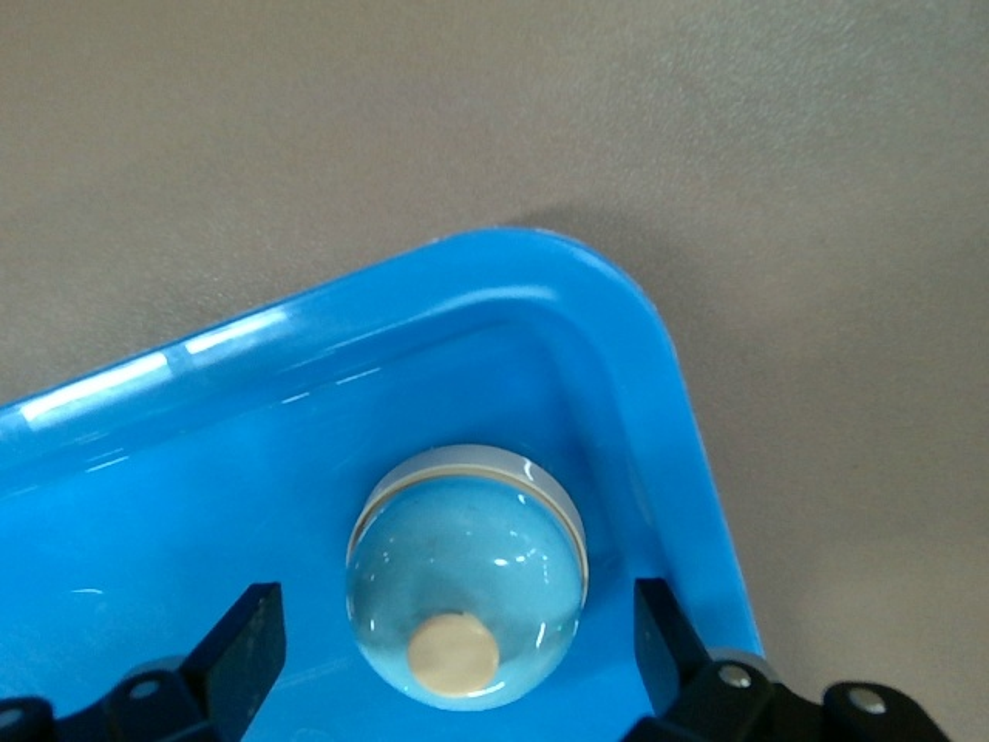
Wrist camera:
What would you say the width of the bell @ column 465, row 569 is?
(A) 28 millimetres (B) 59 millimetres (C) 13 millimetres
B
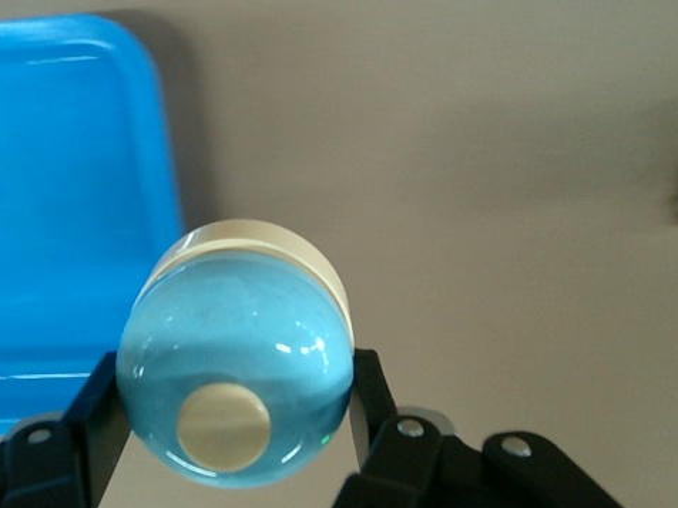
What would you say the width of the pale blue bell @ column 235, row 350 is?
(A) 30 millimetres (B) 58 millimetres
B
